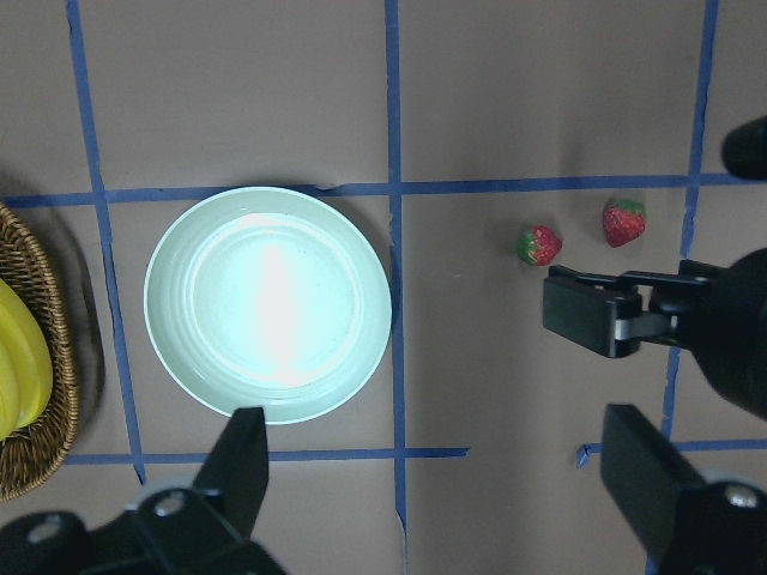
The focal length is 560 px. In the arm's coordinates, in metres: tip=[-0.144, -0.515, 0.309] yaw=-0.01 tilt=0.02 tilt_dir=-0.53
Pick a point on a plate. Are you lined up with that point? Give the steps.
Plate: pixel (267, 298)
Spot straight below the gripper: (409, 252)
Gap right in the image ≈ -0.117 m
Gap up in the image ≈ -0.036 m
Image right, in the arm's axes = (cos(yaw), sin(yaw)) = (cos(-0.01), sin(-0.01)) = (1.000, -0.010)
Image up, in the arm's axes = (-sin(yaw), cos(yaw)) = (0.010, 1.000)
Move = gap right * image right + gap up * image up = -0.117 * (1.000, -0.010) + (-0.036) * (0.010, 1.000) = (-0.117, -0.035) m
Goal = tip + move = (-0.144, -0.515) + (-0.117, -0.035) = (-0.261, -0.550) m
Distance to move = sqrt((-0.117)^2 + (-0.035)^2) = 0.122 m
Lined up (within 0.02 m)? 0.122 >= 0.02, so no
